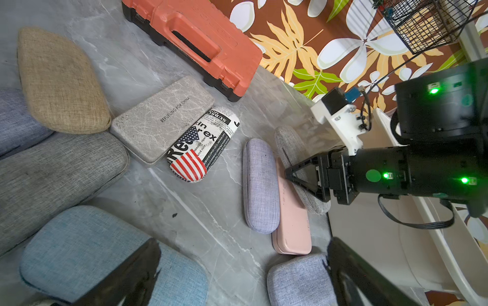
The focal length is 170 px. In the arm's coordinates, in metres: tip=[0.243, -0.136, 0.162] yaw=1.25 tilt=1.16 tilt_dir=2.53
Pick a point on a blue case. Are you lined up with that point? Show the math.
Blue case: at (79, 249)
Spot straight below the gripper: (179, 262)
Gap right in the picture ≈ -0.084 m
Gap up in the picture ≈ 0.005 m
Picture right, in the arm's axes = (cos(yaw), sin(yaw)) = (cos(1.25), sin(1.25)) = (0.315, 0.949)
Picture up, in the arm's axes = (-sin(yaw), cos(yaw)) = (-0.949, 0.315)
Move = gap right * picture right + gap up * picture up = -0.084 * (0.315, 0.949) + 0.005 * (-0.949, 0.315) = (-0.031, -0.078) m
New position = tip + move = (0.243, -0.136) + (-0.031, -0.078) = (0.212, -0.214) m
Length of the move = sqrt((-0.031)^2 + (-0.078)^2) = 0.084 m
Lined up (within 0.02 m)? 0.084 >= 0.02, so no
